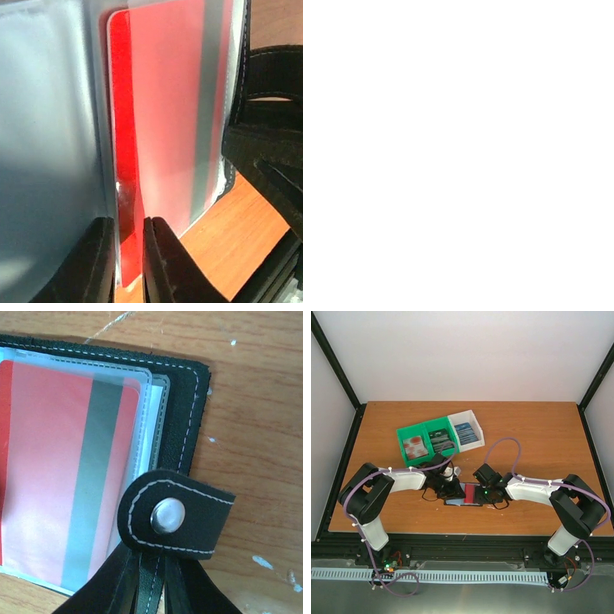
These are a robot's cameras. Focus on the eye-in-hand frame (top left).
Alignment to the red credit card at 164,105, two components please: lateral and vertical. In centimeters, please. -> Right 1.0 cm; up 3.4 cm
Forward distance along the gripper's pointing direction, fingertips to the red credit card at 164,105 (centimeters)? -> ~1.7 cm
